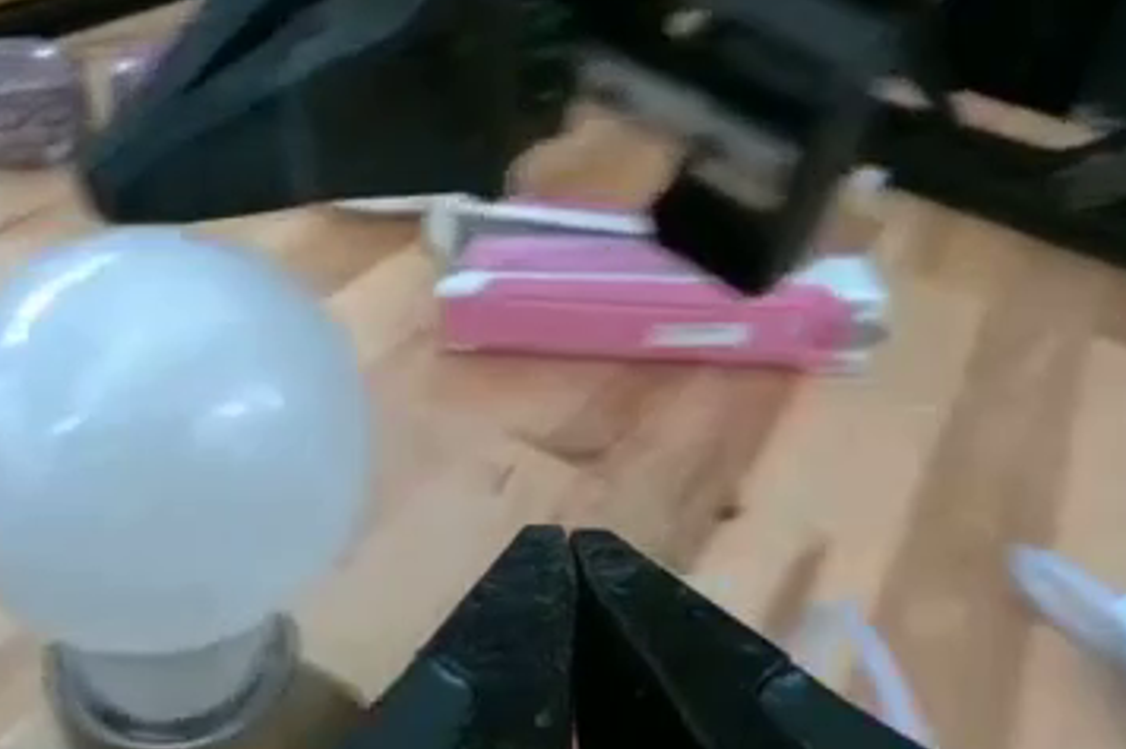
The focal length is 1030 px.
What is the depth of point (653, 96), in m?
0.183
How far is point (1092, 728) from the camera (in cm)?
27.8
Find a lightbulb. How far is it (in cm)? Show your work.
Location: (150, 437)
Endpoints: (7, 608), (307, 291)
Size in pixels = √((307 - 7)² + (608 - 291)²) = 436 px
Real size ≈ 5.6 cm
Depth = focal length × real size / size in pixels = 1030 × 5.6 / 436 = 13.2 cm
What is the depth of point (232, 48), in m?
0.179
